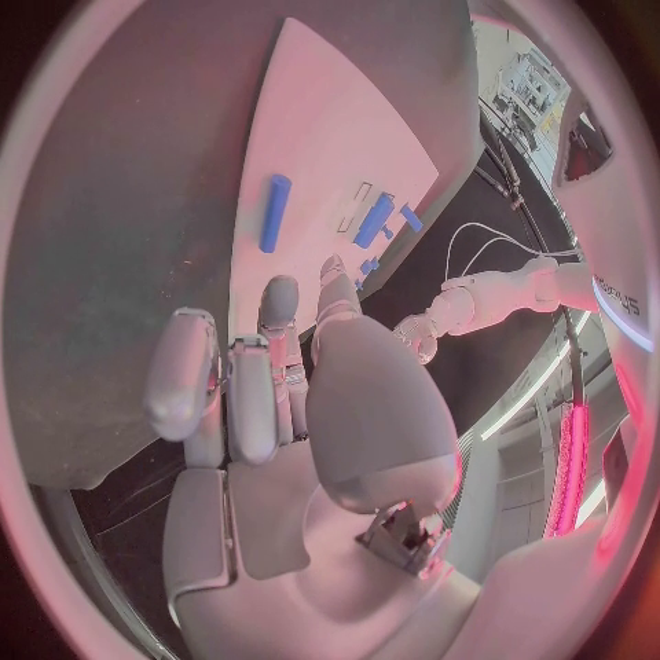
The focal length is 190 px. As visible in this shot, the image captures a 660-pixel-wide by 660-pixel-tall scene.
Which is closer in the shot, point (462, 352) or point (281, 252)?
point (281, 252)

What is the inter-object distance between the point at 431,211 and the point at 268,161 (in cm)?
57.1

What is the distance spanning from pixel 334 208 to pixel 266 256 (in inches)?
3.13

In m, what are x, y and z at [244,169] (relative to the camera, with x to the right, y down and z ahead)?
(-0.049, -0.079, 0.093)

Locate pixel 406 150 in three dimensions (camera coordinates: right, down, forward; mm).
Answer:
(101, -175, 174)

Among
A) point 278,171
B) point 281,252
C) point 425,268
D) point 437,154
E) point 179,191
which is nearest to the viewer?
point 179,191

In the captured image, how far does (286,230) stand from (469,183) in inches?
32.02

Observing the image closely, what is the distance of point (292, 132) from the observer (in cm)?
9.2

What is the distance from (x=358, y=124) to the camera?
11.3cm

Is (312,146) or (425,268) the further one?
(425,268)

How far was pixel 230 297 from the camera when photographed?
17.1 centimetres

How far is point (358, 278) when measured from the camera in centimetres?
40.9

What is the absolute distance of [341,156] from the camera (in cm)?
13.0

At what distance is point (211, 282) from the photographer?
14.3cm

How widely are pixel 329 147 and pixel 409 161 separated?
15.1 cm

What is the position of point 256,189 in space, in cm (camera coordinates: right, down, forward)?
(-4.5, -7.6, 10.7)

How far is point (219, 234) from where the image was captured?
0.384ft

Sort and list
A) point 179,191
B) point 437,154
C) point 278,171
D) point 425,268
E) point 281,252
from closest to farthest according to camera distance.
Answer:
point 179,191
point 278,171
point 281,252
point 437,154
point 425,268

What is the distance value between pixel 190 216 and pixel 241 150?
1.78 inches

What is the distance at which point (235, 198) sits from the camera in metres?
0.106

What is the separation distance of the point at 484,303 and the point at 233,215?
49.6 centimetres

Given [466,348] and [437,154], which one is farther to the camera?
[466,348]

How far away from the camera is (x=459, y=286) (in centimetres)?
38.3
